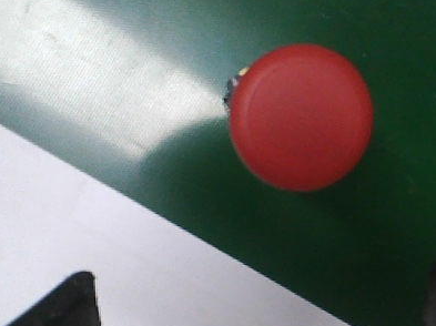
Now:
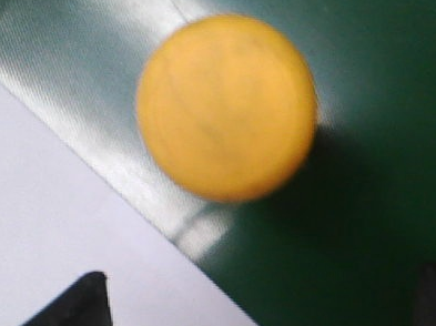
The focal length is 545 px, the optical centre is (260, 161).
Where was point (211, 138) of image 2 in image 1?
moved
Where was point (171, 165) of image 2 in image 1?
moved
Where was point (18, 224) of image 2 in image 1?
out of view
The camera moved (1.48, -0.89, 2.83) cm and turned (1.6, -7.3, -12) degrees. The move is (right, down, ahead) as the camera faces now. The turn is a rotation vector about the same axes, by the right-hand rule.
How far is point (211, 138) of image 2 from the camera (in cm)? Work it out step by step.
Match in image 1: it moved, so can't triangulate
Estimated depth ≈ 9.7 cm
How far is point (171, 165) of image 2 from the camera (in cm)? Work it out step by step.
Match in image 1: it moved, so can't triangulate
Estimated depth ≈ 9.9 cm
